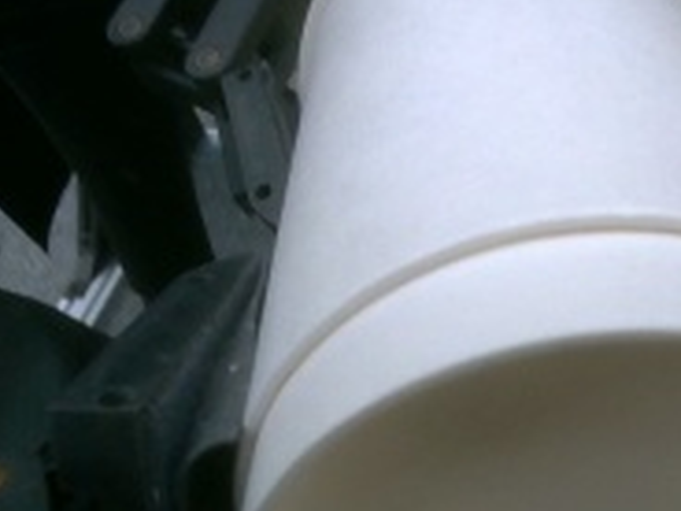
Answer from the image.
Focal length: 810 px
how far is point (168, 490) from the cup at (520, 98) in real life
1.7 inches
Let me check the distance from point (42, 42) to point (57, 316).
5.6 inches
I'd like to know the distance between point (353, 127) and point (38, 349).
14.7 inches
